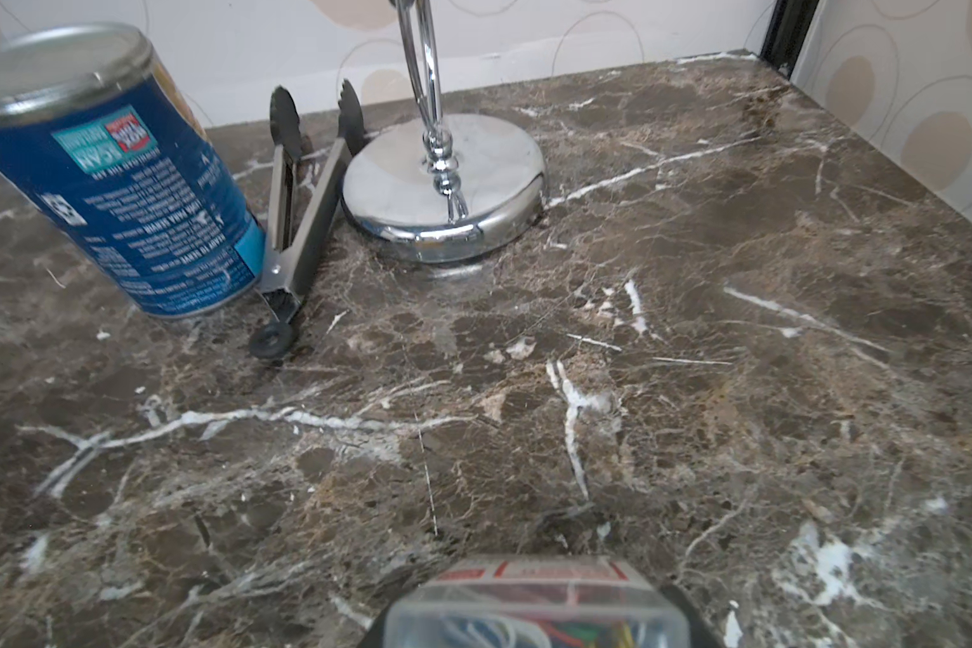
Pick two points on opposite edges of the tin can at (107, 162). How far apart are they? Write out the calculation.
Actual size ≈ 8.1 cm
Edges: (53, 220), (176, 89)
Apparent size = √((176 - 53)² + (220 - 89)²) = 180 px
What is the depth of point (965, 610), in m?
0.155
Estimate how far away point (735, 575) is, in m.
0.164
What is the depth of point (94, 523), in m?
0.184
